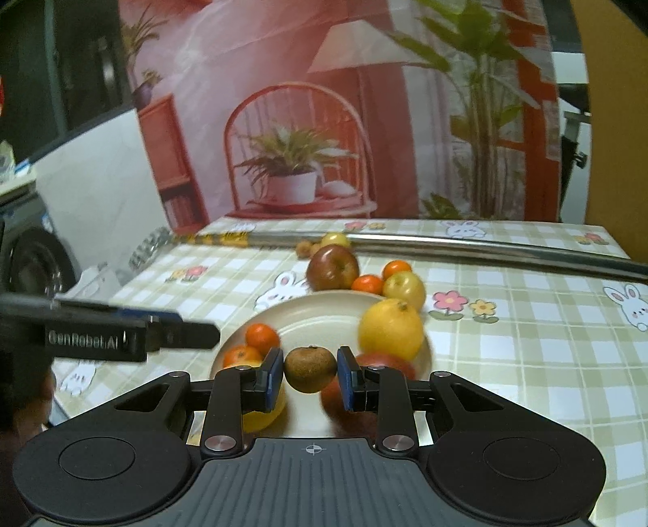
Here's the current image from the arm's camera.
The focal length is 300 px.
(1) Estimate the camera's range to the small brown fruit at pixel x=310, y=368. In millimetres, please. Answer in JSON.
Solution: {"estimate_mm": 127}
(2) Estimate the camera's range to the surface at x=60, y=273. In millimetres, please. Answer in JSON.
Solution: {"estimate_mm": 1152}
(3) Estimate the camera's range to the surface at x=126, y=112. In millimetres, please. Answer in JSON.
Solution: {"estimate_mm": 1088}
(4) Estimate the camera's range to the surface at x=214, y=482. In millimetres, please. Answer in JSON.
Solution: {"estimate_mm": 45}
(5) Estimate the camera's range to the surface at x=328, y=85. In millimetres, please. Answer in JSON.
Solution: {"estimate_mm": 627}
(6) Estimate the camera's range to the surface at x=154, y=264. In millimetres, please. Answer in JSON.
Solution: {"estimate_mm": 596}
